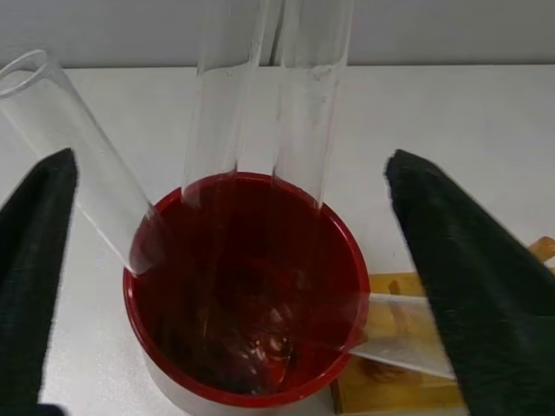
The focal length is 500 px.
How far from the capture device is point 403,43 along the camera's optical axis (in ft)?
1.136

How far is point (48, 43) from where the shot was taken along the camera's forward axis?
0.293m

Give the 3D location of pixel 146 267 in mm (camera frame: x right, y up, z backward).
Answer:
(-45, -20, -167)

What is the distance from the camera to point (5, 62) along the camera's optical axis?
30.1 cm

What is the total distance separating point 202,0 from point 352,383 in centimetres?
22.0

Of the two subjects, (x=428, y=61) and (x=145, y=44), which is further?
(x=428, y=61)

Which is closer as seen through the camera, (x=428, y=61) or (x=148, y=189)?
(x=148, y=189)

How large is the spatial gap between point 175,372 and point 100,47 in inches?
9.08

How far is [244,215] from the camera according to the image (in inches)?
7.75

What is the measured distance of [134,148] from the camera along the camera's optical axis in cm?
29.1

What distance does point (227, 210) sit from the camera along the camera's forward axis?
19.1cm

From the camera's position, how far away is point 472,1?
1.058 ft

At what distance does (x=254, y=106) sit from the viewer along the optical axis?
1.052 feet

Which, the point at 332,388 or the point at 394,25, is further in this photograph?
the point at 394,25

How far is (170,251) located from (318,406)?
0.114 meters

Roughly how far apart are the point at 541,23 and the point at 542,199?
0.119 m

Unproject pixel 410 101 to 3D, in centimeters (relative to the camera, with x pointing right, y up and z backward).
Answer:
(8.5, 7.0, -34.4)

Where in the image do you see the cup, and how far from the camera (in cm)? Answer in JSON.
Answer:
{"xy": [246, 294], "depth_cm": 20.7}
